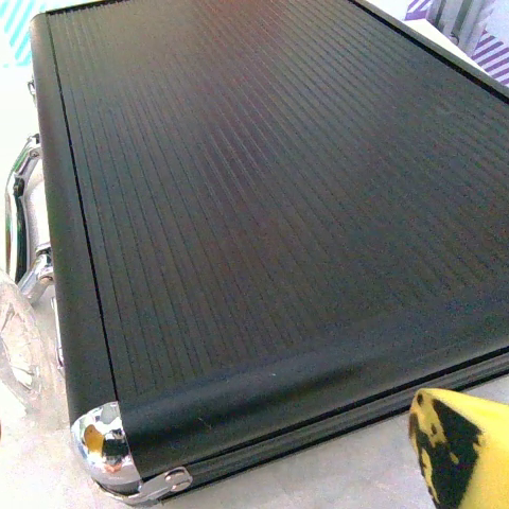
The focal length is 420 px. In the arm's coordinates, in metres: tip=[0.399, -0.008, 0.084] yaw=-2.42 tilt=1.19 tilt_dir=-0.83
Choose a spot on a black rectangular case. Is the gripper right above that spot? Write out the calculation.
Black rectangular case: pixel (294, 214)
Where the gripper would land: (206, 433)
Offset right in the picture ≈ 0.030 m
Offset up in the picture ≈ 0.066 m
Picture right, in the arm's axes = (cos(yaw), sin(yaw)) = (cos(-2.42), sin(-2.42)) = (-0.751, -0.661)
Picture up, in the arm's axes = (-sin(yaw), cos(yaw)) = (0.661, -0.751)
Move = offset right × picture right + offset up × picture up = 0.030 × (-0.751, -0.661) + 0.066 × (0.661, -0.751) = (0.021, -0.069) m
New position = tip + move = (0.399, -0.008) + (0.021, -0.069) = (0.420, -0.077) m
Distance to move = √(0.021² + (-0.069)²) = 0.072 m
Lined up (within 0.02 m)? 0.072 ≥ 0.02, so no
